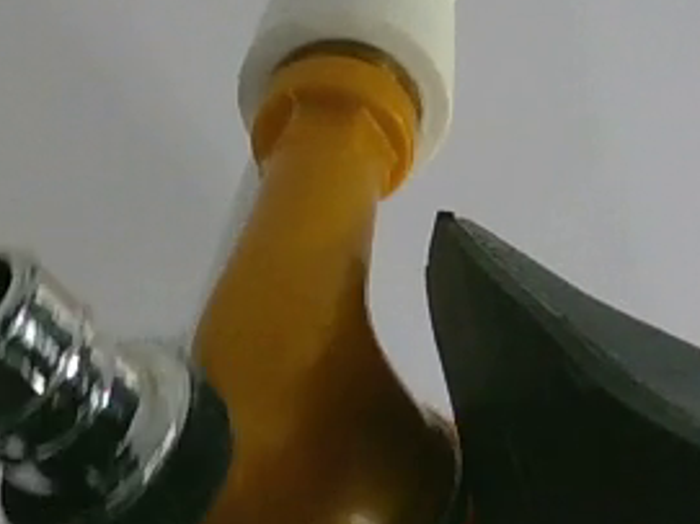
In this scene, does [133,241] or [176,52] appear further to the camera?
[133,241]

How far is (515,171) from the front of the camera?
1.958 ft

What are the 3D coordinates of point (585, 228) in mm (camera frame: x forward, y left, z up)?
(614, -134, 22)

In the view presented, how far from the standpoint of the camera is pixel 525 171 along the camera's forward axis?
23.51 inches

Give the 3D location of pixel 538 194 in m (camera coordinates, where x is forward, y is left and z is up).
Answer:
(0.604, -0.107, 0.040)

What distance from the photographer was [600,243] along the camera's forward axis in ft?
2.028

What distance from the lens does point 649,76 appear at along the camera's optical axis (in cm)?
58.0

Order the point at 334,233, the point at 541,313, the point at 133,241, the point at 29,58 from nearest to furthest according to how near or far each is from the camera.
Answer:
1. the point at 541,313
2. the point at 334,233
3. the point at 29,58
4. the point at 133,241

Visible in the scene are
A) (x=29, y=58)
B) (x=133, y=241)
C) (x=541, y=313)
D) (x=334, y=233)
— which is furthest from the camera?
(x=133, y=241)

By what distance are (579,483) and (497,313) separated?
26 mm

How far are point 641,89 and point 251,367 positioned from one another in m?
0.502

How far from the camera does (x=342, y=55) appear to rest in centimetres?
17.3

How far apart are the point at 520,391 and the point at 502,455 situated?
0.011 metres

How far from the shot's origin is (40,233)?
1.937 ft

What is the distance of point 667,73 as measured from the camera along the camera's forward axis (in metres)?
0.580

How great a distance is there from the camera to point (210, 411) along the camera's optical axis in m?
0.107

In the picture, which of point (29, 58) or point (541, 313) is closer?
point (541, 313)

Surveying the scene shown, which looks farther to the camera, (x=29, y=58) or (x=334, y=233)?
(x=29, y=58)

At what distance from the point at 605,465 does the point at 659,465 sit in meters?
0.010

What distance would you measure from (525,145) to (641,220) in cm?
8.2

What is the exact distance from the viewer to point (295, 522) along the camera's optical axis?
12.0cm

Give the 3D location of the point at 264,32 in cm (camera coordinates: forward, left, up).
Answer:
(18.0, 1.5, 4.2)

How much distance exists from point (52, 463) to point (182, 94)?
48.8cm
